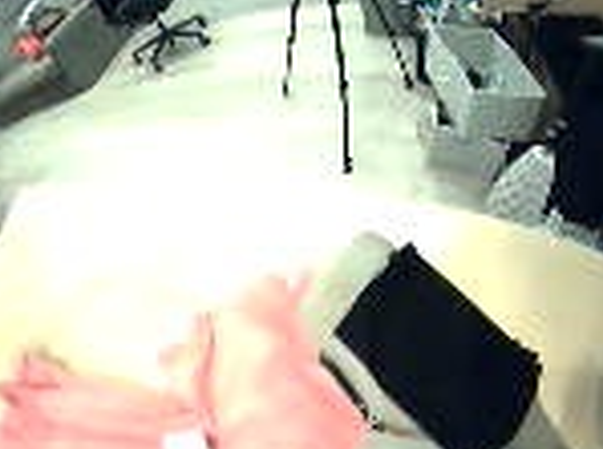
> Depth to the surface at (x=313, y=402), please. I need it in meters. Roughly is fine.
Estimated at 0.22 meters.
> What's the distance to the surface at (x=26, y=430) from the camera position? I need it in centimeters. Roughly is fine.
22 centimeters.
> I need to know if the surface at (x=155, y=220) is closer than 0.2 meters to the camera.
No
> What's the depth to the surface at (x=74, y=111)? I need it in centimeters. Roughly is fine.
Close to 224 centimeters.
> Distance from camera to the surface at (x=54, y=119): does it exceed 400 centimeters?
No
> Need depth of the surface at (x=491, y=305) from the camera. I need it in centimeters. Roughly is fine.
Its depth is about 28 centimeters.
